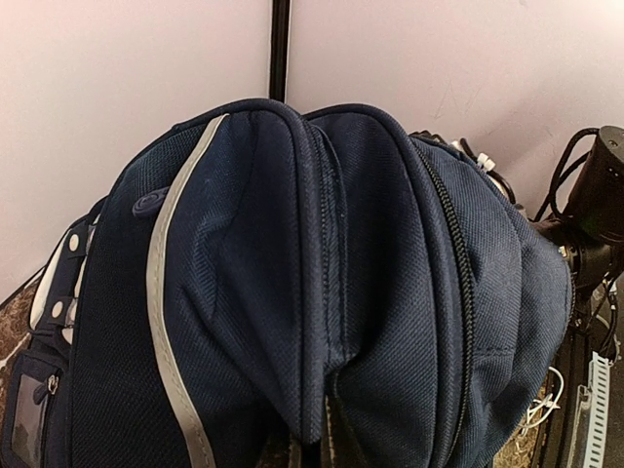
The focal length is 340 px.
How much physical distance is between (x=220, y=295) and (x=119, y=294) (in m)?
0.048

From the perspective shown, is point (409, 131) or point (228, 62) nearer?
point (228, 62)

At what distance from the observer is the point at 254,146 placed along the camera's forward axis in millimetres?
119

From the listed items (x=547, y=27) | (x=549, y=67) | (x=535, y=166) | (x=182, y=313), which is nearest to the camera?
(x=182, y=313)

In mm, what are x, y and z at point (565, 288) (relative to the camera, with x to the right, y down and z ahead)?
(96, 19, 95)

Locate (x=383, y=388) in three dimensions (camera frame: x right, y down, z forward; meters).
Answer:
(0.020, 0.038, 0.076)

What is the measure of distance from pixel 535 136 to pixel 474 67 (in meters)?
0.184

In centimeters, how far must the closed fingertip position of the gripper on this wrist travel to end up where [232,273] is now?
4.9

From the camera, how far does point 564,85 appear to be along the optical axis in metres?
0.449

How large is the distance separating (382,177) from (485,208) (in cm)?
3.7

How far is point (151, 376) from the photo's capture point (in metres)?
0.094

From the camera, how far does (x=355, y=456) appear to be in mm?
60

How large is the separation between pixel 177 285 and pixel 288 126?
0.062 meters

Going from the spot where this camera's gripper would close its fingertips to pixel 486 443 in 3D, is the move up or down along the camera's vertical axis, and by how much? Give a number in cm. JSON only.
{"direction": "down", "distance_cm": 2.3}

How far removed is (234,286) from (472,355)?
0.069 meters

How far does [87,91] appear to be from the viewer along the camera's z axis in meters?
0.396

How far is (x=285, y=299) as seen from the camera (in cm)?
8.3

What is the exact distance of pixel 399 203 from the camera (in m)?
0.092

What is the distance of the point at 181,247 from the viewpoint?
3.89 inches

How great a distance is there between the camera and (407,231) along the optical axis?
0.087 m

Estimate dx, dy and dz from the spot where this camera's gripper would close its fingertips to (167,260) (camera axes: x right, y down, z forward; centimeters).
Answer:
(-4.5, -4.6, 0.6)

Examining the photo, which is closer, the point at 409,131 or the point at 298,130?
the point at 298,130

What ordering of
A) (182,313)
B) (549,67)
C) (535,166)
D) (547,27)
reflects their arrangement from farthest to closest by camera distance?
(535,166) → (549,67) → (547,27) → (182,313)

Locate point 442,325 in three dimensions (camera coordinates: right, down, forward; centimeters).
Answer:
(3.6, 2.3, 7.9)

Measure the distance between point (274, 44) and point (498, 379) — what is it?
81.5 cm

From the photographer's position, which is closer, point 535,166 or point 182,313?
point 182,313

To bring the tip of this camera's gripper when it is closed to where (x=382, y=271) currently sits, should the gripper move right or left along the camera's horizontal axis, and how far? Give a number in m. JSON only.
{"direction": "right", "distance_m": 0.019}
